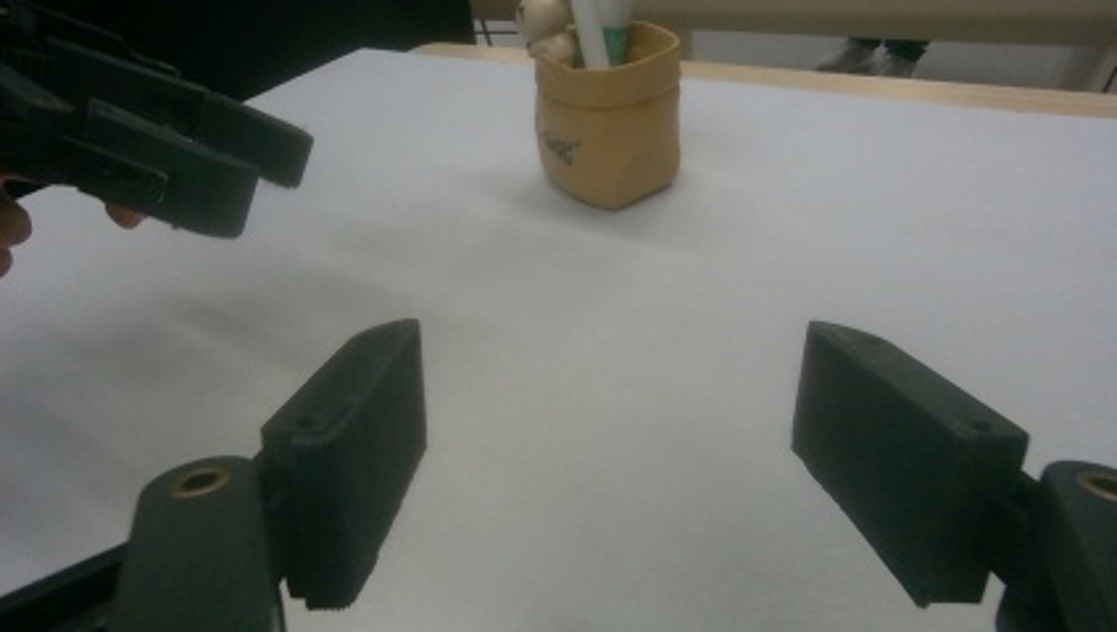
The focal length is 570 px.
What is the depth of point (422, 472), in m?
0.203
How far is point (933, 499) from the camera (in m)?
0.069
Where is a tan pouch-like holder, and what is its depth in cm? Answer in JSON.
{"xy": [607, 111], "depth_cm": 27.8}
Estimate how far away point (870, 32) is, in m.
1.494
